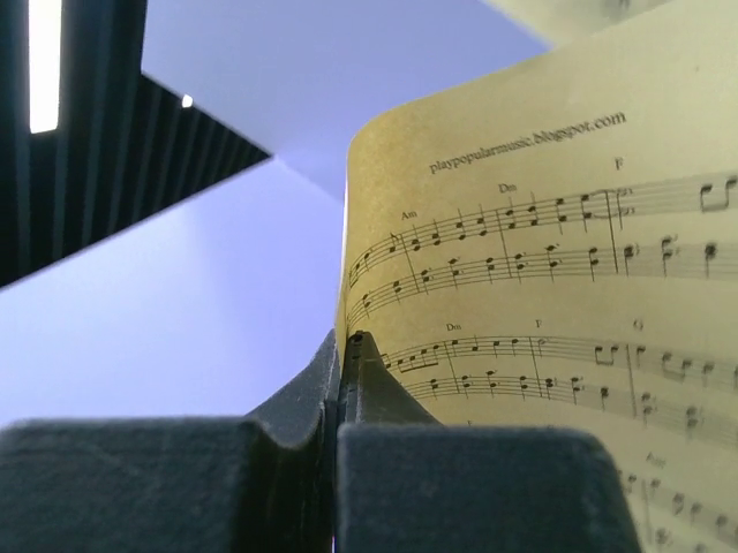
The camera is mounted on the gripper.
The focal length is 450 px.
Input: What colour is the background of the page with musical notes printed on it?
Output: The page is a pale yellow colour.
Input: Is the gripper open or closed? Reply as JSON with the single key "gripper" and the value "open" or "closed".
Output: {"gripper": "closed"}
Input: Between the spot at (592, 280) and the spot at (34, 229), how far is it (feet)? Round it. Answer in a sentence.
Output: The spot at (34, 229) and the spot at (592, 280) sit about 8 feet from each other.
Input: Tell me how far it is between the yellow sheet-music page seen at (519, 288) and the spot at (2, 245). Give it in feet. Round it. Reply in plain English.
Output: Straight-line distance, the yellow sheet-music page seen at (519, 288) to the spot at (2, 245): 8 feet.
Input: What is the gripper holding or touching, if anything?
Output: The gripper appears to be pinching the edge of a sheet-music page between its fingers.
